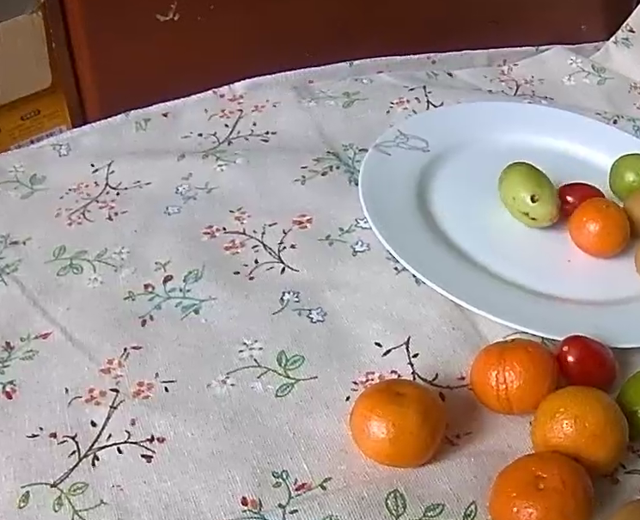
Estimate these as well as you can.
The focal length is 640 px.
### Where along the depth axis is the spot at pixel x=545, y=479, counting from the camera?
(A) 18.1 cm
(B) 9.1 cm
(A)

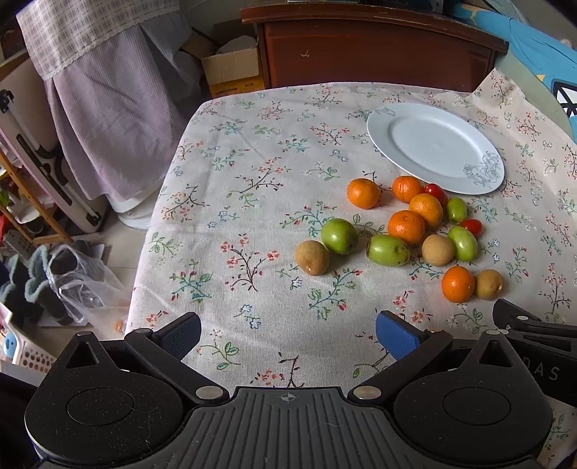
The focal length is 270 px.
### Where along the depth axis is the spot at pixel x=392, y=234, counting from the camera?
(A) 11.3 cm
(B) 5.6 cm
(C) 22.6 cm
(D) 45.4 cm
(C)

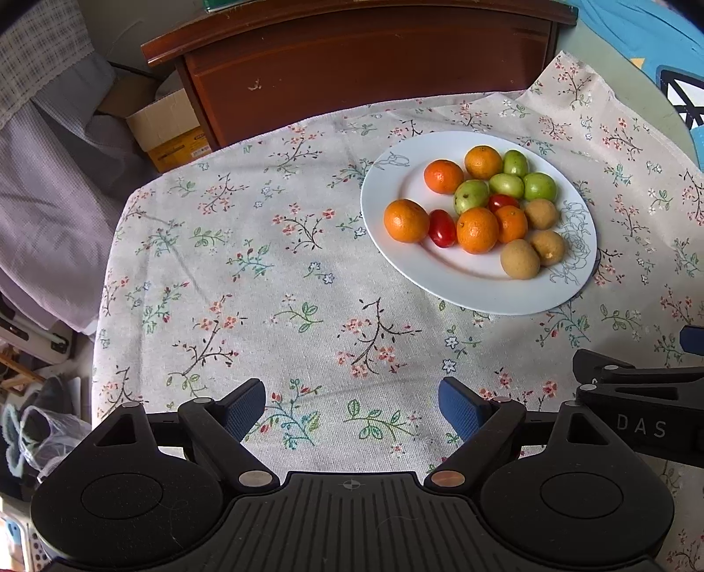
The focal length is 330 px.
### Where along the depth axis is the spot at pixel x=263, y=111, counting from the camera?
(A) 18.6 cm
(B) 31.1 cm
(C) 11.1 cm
(B)

